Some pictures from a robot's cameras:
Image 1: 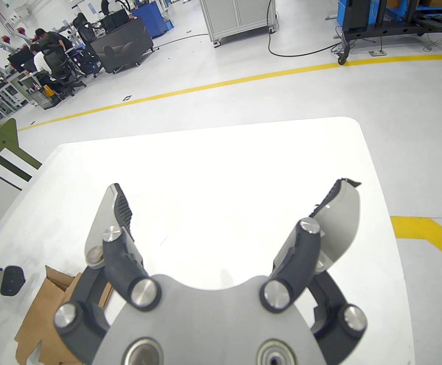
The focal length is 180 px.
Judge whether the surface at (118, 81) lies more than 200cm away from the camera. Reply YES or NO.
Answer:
YES
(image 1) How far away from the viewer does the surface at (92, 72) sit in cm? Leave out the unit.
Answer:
364.5
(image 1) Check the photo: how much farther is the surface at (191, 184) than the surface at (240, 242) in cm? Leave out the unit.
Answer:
9.0
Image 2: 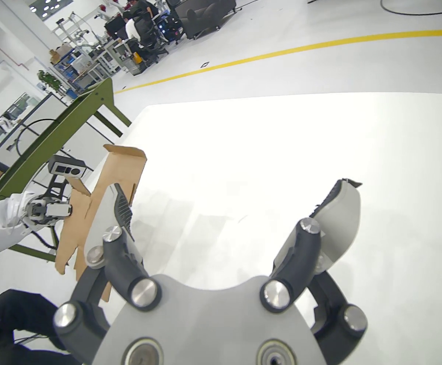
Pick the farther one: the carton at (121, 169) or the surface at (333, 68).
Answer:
surface at (333, 68)
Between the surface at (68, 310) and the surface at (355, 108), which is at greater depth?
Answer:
surface at (355, 108)
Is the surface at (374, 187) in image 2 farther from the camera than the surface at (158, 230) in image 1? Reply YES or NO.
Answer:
NO
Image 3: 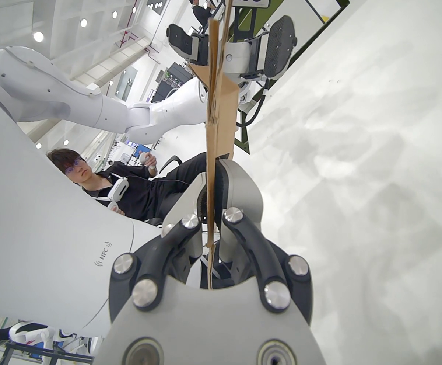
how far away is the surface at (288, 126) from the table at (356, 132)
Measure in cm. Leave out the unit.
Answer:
16.8
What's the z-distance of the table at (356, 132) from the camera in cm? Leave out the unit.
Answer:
26.0
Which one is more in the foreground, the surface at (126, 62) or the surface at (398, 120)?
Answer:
surface at (398, 120)
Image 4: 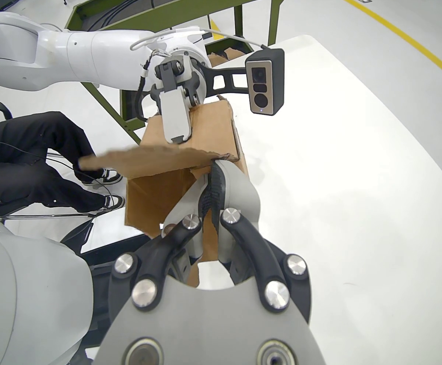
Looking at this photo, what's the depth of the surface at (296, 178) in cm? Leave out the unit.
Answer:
38.6
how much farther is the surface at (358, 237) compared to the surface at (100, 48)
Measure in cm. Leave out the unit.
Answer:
10.2
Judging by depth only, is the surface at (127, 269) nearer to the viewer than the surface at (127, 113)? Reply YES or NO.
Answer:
YES
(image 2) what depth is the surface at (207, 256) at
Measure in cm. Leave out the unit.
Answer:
29.3
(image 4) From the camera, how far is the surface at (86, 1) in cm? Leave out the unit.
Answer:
52.6
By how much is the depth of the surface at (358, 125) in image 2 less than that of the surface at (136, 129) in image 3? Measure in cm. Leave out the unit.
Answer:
19.7
